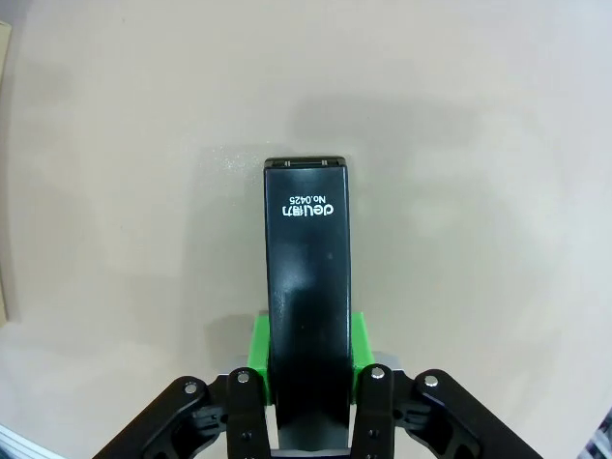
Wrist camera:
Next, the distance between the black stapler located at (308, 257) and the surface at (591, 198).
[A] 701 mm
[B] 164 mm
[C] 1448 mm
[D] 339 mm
B
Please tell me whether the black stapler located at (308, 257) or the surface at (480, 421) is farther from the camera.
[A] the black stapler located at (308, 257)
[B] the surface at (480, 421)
A
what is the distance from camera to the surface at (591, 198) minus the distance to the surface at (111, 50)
21 mm
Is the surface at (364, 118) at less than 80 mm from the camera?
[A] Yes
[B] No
B
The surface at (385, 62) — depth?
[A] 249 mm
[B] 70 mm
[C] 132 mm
C
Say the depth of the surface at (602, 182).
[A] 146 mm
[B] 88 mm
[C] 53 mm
A
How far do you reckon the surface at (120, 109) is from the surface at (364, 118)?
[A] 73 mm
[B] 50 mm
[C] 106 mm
C
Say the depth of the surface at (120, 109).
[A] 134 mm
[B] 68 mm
A
